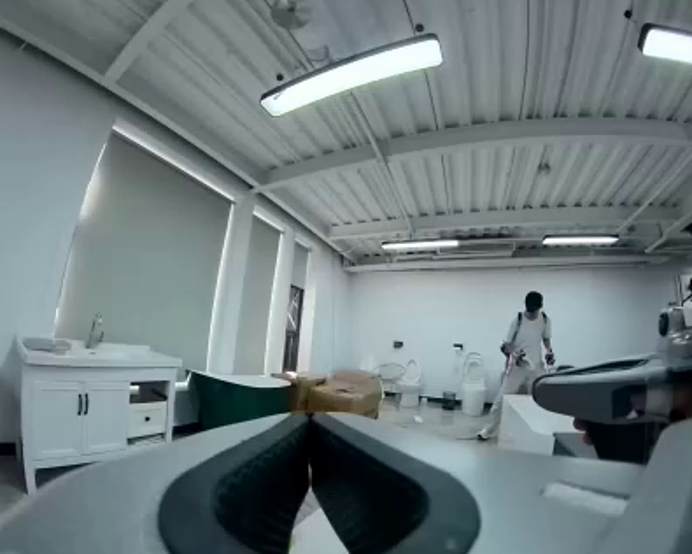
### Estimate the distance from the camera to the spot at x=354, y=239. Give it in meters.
4.52 meters.

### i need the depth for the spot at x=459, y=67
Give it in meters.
1.50 meters.

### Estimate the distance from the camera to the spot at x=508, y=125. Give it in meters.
1.84 meters.

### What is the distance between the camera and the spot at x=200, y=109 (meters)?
1.83 meters.

